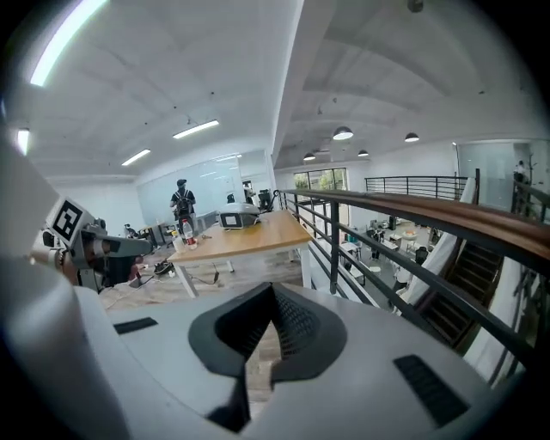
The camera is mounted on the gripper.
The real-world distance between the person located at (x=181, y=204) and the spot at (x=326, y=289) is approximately 3.23m.
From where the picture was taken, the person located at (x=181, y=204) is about 2.64m away.
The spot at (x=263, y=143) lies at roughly 3.64m from the camera.
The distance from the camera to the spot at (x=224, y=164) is 3.81m.
